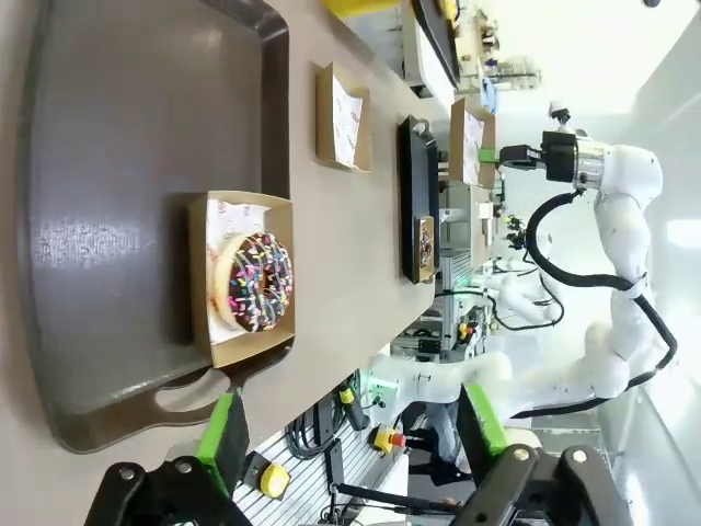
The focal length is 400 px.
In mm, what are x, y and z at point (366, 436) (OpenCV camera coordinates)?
(50, 505, 1117)

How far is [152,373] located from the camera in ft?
0.93

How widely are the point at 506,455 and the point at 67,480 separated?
11.15 inches

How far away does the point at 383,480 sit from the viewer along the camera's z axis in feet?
3.73

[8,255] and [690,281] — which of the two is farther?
[690,281]

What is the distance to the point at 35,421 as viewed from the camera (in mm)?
186

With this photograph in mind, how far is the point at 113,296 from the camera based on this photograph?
253mm

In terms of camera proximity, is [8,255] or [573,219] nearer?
[8,255]

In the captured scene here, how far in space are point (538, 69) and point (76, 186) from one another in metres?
5.09

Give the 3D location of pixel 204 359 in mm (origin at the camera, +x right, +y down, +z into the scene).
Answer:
(-132, 84, 338)

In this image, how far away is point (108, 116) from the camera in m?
0.24

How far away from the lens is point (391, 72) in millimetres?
811

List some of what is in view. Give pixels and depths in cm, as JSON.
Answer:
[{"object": "sprinkled chocolate donut", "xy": [260, 283], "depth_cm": 35.0}]

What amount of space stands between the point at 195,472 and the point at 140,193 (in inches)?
9.69

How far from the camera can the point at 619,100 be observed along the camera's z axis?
3.56 metres

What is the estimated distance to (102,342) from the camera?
243mm

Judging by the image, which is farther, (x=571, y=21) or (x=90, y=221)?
(x=571, y=21)

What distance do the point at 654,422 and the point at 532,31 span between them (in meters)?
4.43
